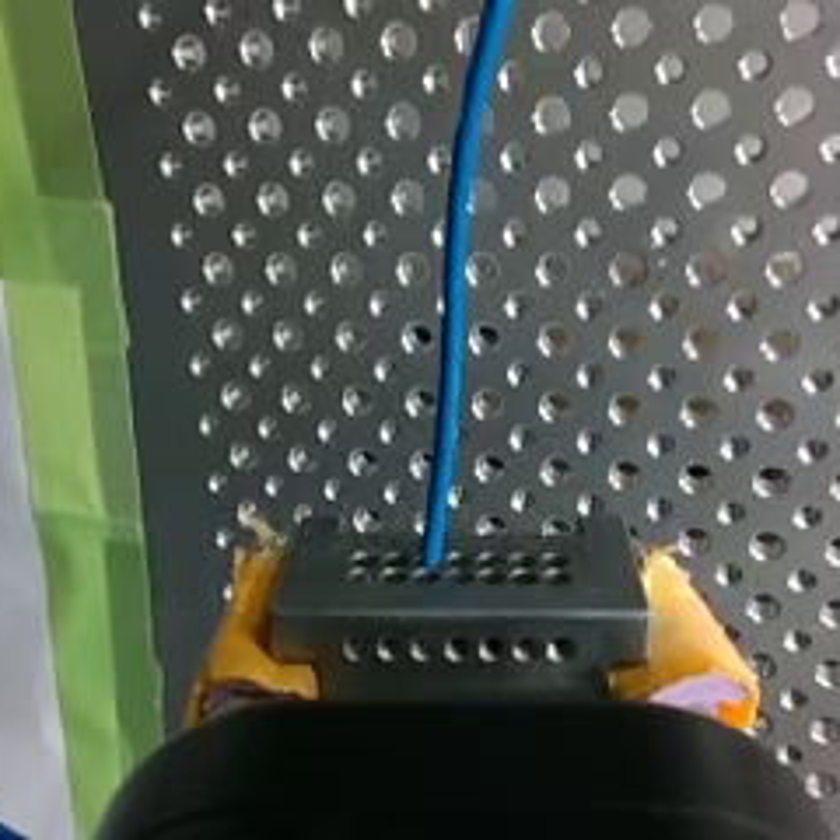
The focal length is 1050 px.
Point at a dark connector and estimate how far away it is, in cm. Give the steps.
Pixel: (460, 589)
Opposite edges: (274, 607), (645, 607)
Span in pixels = 645 - 274 = 371 px
Actual span ~ 4.0 cm
Distance from the camera = focal length * actual span / span in pixels = 1050 * 4.0 / 371 = 11.3 cm
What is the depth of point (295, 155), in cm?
29.4
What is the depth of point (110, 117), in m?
0.303
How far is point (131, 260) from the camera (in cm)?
31.7
